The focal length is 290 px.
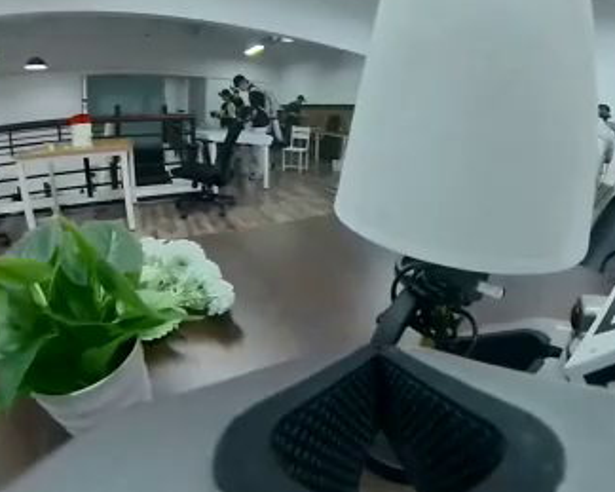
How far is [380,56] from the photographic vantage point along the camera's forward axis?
118mm

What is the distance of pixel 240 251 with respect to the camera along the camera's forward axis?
599 mm

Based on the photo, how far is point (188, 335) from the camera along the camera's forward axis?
1.216 feet

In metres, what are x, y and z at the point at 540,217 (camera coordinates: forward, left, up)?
(0.091, -0.093, 0.009)

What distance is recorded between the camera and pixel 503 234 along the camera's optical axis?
0.097 m

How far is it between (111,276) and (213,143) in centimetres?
324.9

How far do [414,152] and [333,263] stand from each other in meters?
0.457

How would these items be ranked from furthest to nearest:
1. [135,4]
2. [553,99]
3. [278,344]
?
[135,4] > [278,344] > [553,99]

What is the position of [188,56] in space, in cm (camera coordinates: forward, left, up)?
(378.9, 193.9, 278.8)

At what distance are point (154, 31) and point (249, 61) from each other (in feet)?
5.067

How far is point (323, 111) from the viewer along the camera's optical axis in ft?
15.177

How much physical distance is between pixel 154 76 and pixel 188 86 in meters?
0.532

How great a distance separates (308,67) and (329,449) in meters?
5.466

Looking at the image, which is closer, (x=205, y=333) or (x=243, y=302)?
(x=205, y=333)

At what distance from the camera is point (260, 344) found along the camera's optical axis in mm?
360

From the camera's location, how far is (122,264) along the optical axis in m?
0.234

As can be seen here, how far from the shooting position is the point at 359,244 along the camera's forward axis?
2.102ft

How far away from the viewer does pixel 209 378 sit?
309 millimetres

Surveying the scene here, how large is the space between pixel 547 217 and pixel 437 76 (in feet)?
0.248

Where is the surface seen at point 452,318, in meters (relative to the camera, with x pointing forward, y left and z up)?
(0.180, -0.098, -0.053)

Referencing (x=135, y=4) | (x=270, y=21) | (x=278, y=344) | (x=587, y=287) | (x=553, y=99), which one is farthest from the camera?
(x=270, y=21)

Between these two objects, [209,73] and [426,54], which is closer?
[426,54]

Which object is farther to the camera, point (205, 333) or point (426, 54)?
point (205, 333)
